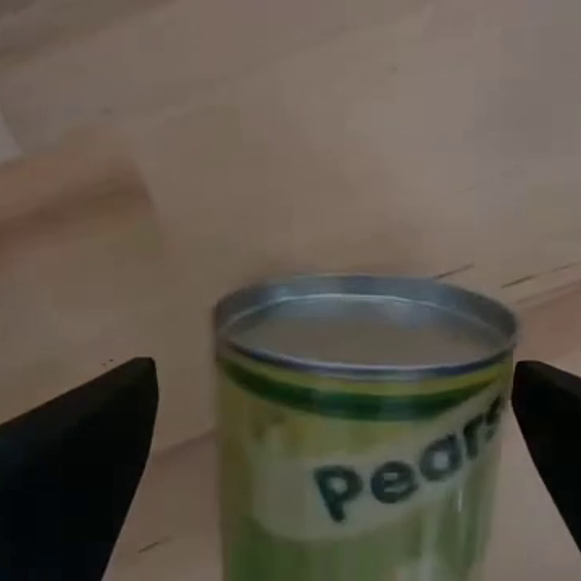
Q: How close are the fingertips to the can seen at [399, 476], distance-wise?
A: Around 2.1 cm.
